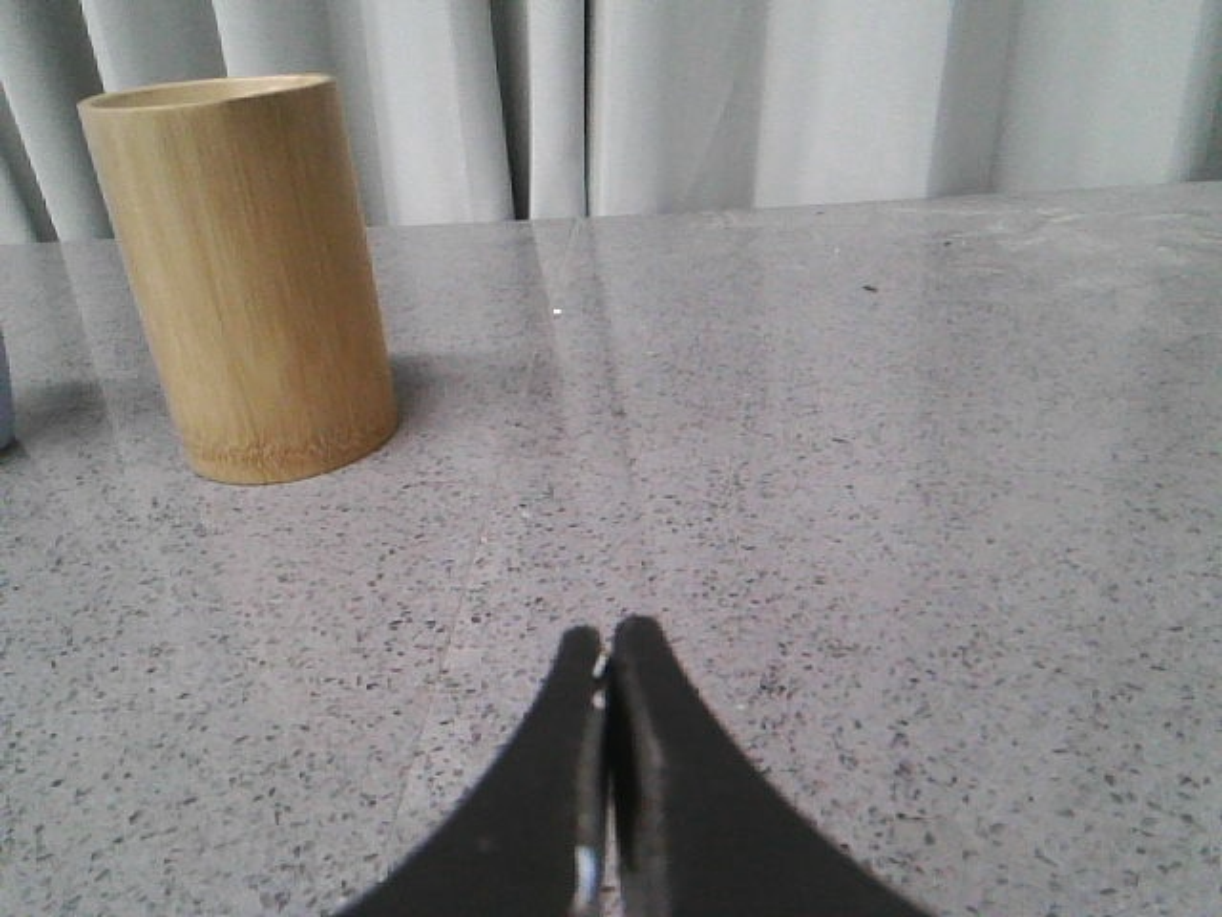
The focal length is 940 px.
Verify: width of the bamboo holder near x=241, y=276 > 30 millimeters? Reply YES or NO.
YES
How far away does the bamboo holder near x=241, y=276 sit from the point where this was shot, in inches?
11.8 inches
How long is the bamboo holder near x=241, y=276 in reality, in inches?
5.9 inches
